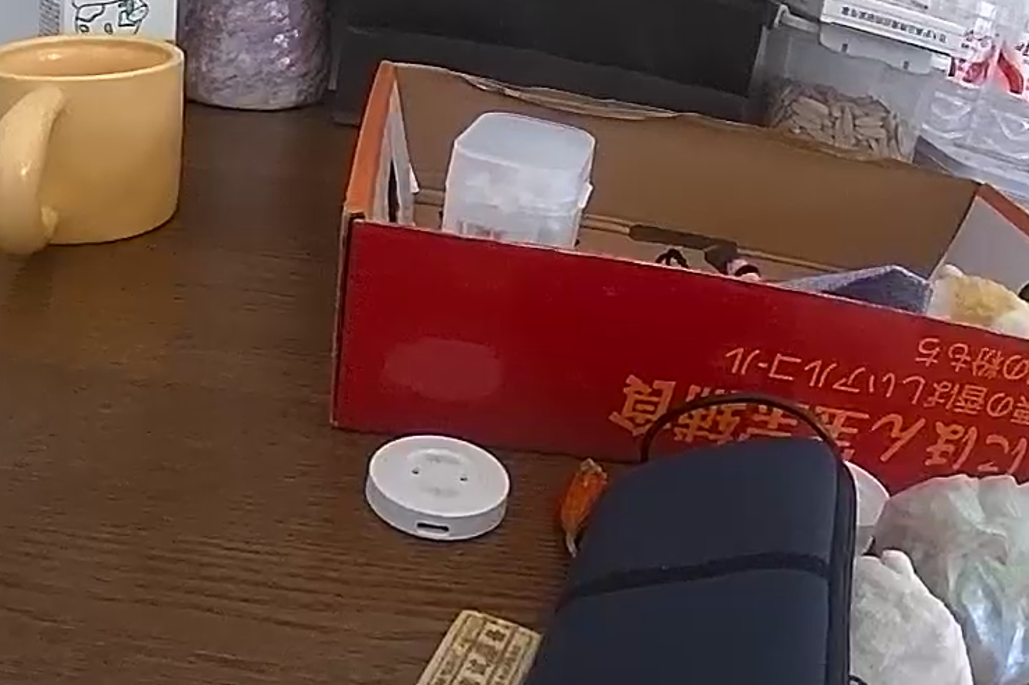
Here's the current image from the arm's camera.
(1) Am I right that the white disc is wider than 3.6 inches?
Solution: no
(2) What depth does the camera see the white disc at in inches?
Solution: The depth is 11.5 inches.
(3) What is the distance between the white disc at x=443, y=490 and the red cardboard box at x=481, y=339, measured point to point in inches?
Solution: Estimated: 1.9 inches.
